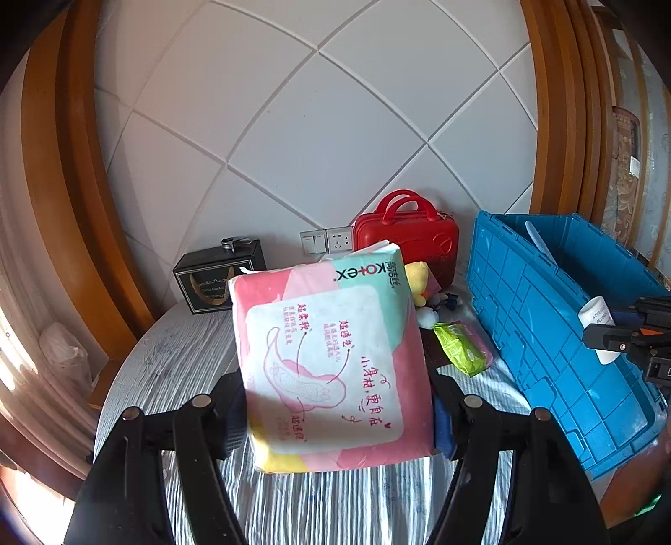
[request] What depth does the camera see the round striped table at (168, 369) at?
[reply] Roughly 59 centimetres
